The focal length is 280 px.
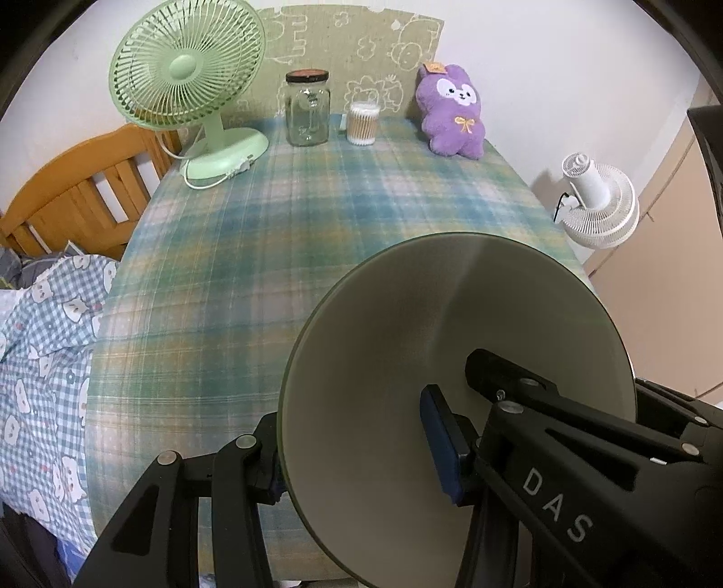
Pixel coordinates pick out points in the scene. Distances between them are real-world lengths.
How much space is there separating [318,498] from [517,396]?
0.221 feet

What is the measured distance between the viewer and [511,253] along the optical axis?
9.6 centimetres

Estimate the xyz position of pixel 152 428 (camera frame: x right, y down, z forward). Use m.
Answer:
(-0.198, 0.106, 0.188)

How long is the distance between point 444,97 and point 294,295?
0.46 metres

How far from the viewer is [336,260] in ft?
0.97

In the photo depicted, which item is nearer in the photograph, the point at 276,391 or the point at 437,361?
the point at 437,361

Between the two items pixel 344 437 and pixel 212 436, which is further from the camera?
pixel 212 436

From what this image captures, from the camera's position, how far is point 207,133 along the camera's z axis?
34.4 cm

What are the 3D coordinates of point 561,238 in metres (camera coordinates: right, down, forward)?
(0.340, -0.132, 0.378)

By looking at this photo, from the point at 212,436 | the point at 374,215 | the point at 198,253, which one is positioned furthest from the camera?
the point at 374,215

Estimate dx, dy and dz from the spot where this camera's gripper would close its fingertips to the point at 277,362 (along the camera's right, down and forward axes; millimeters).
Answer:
(-77, 8, 105)

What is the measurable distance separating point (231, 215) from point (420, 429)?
1.113ft

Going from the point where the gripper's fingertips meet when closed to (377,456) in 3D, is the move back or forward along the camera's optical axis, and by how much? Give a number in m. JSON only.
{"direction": "back", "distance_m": 0.030}

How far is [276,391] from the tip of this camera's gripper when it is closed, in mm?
123

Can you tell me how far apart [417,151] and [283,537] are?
0.58 metres

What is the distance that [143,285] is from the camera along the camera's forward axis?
0.843 feet

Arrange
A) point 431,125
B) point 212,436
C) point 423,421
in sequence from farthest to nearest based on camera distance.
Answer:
point 431,125
point 212,436
point 423,421

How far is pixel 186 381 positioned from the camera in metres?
0.22

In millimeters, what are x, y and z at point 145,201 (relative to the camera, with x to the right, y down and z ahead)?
(-564, -294, 506)

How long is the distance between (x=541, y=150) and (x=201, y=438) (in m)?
0.96

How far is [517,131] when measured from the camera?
0.54 metres

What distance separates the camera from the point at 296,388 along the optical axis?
0.08 m

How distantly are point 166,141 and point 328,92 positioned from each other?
0.36 m

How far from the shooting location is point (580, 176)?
467mm

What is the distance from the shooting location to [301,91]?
1.067 ft

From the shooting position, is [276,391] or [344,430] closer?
[344,430]

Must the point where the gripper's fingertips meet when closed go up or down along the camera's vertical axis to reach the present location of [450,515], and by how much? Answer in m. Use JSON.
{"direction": "down", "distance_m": 0.052}
